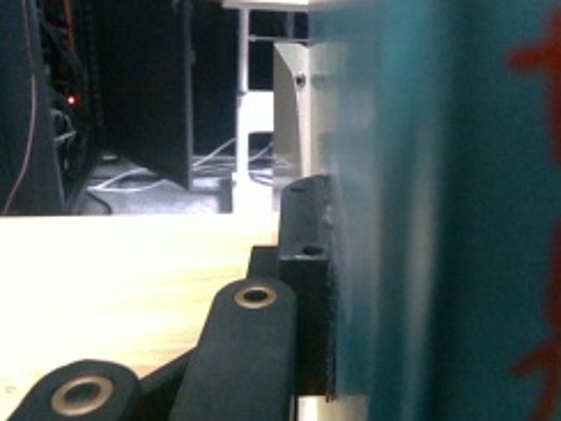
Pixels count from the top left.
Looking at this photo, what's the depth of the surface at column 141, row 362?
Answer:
0.29m
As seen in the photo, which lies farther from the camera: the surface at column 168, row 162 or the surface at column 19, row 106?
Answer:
the surface at column 168, row 162
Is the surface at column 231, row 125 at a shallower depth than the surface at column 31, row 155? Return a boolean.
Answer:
false
